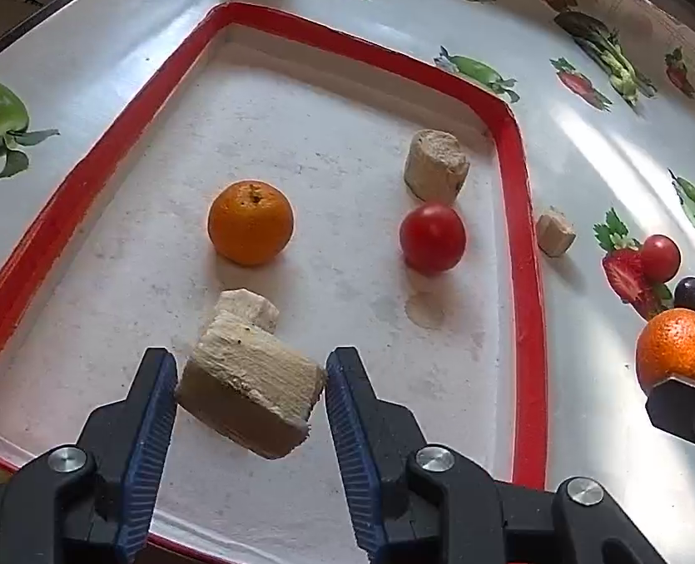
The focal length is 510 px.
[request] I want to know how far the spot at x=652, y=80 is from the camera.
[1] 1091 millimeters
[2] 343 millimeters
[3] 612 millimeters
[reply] [3]
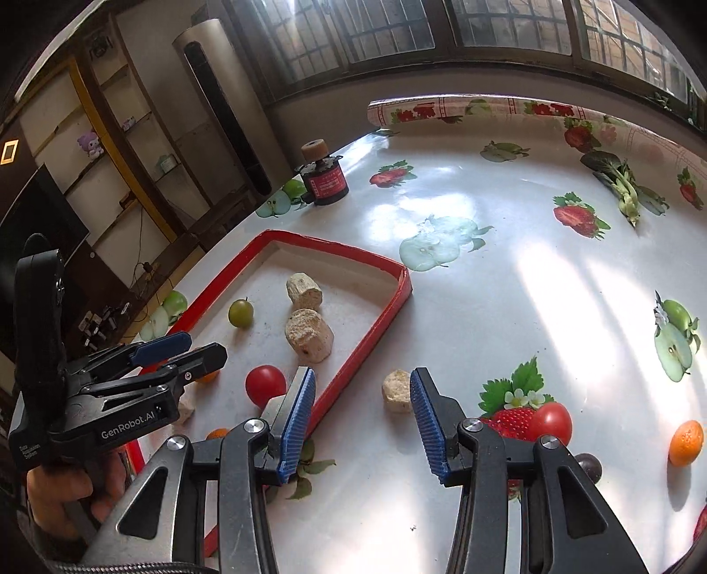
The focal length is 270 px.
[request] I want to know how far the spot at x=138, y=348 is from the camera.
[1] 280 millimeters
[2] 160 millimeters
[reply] [2]
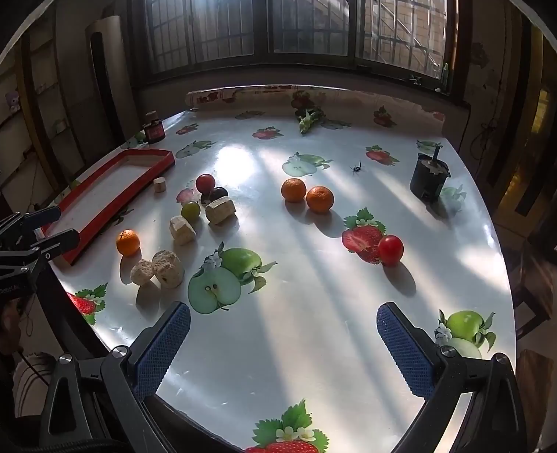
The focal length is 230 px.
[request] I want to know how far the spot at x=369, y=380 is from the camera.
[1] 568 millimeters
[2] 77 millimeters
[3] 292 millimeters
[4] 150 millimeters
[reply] [4]
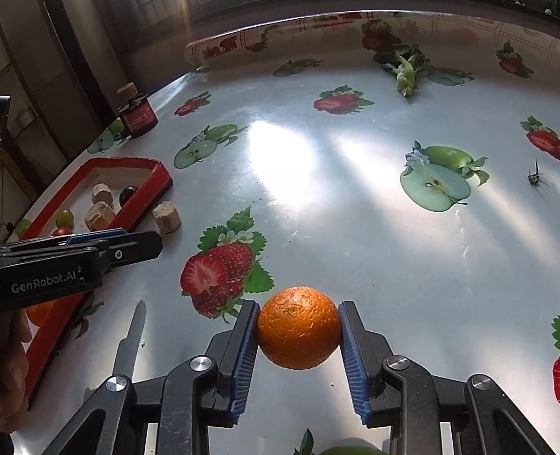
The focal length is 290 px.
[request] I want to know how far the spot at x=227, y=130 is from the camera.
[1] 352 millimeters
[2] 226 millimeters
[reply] [1]
